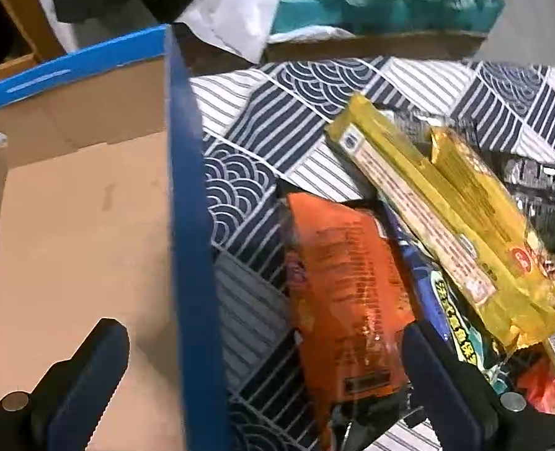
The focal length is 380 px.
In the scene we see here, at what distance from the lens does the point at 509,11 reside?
954 millimetres

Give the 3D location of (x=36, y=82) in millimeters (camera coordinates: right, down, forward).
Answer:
(-184, -109, 233)

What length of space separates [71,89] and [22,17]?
502mm

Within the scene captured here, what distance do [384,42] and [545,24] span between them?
1.020m

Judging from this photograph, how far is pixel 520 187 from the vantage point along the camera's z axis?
0.270 m

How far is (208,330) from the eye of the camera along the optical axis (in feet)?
0.685

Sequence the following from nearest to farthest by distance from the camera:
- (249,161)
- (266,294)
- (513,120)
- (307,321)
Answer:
(307,321) < (266,294) < (249,161) < (513,120)

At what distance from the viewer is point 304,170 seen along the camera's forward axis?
0.298 metres

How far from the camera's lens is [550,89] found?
0.330 metres

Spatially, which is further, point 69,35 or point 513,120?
point 69,35

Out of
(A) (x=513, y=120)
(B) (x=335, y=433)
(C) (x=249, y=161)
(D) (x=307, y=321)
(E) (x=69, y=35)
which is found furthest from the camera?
(E) (x=69, y=35)

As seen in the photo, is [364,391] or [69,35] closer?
[364,391]

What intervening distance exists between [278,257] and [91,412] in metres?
0.198

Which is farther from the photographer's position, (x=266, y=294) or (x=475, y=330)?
(x=266, y=294)

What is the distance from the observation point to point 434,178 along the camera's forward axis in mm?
238

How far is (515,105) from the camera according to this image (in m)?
0.331

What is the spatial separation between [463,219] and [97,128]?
0.298 m

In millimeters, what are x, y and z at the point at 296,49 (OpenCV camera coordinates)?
(26, -224, 450)

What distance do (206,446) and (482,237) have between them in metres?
0.190

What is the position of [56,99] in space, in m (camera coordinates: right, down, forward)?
(-0.177, -0.101, 0.256)

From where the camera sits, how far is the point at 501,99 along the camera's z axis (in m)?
0.330

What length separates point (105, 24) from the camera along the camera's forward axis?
0.582m
